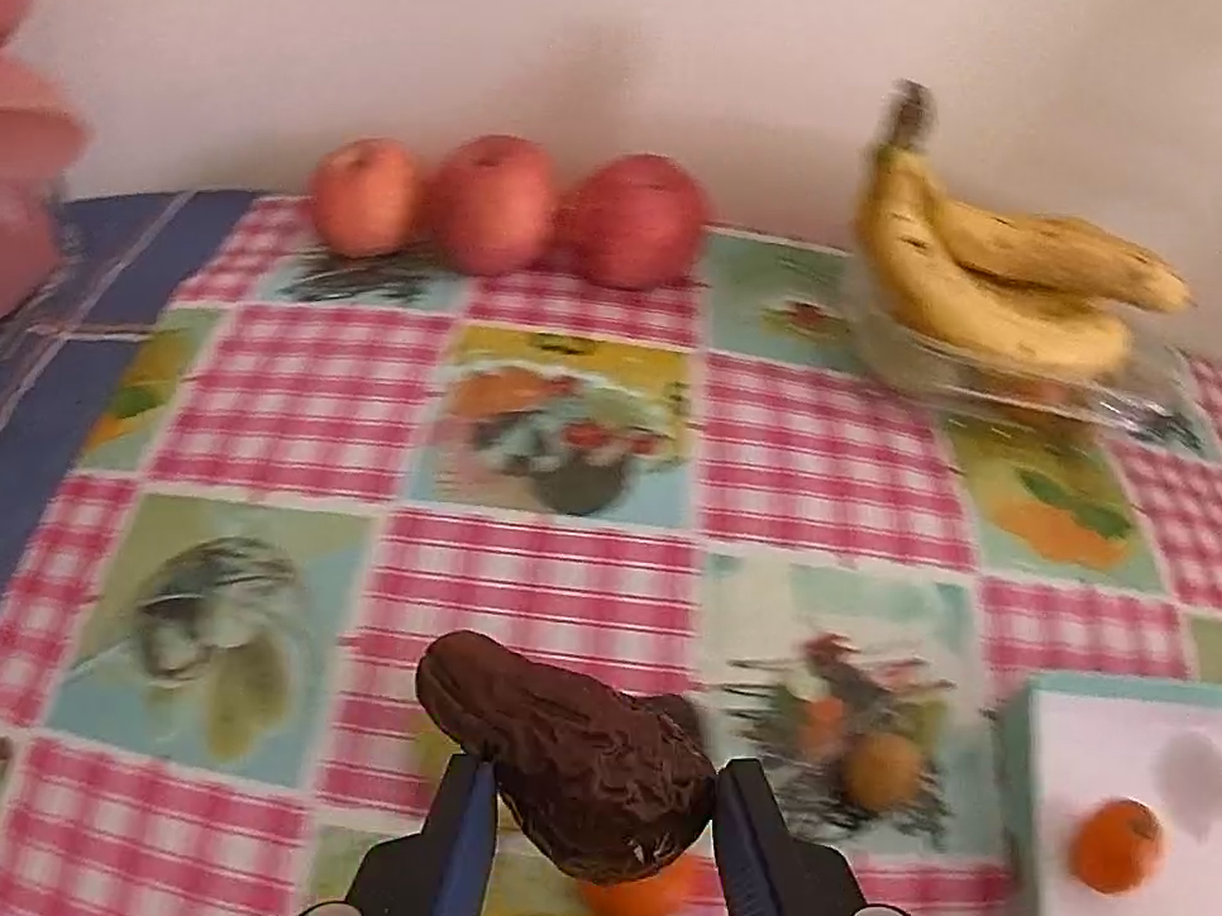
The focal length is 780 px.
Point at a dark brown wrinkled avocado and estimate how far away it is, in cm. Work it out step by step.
Location: (606, 779)
Edges: (532, 840), (584, 675)
Apparent size = sqrt((584 - 532)^2 + (840 - 675)^2) = 173 px
Actual size ≈ 2.9 cm
Distance from the camera = focal length * actual size / apparent size = 780 * 2.9 / 173 = 13.1 cm
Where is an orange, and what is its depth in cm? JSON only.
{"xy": [1120, 843], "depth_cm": 21.7}
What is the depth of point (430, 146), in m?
0.433
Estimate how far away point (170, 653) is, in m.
0.265
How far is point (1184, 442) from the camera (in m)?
0.392
